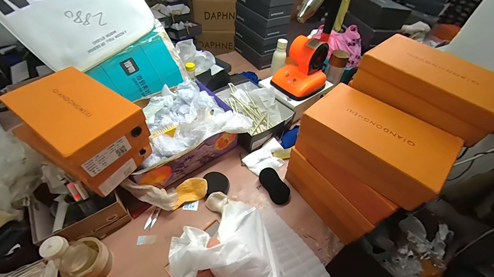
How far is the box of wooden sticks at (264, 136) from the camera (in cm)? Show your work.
Opposite edges: (225, 86), (280, 136)
Physical size ≈ 32.9 cm
Apparent size = √((280 - 225)² + (136 - 86)²) = 74 px
Focal length ≈ 220 px
Distance = focal length · physical size / apparent size = 220 · 32.9 / 74 = 97.8 cm
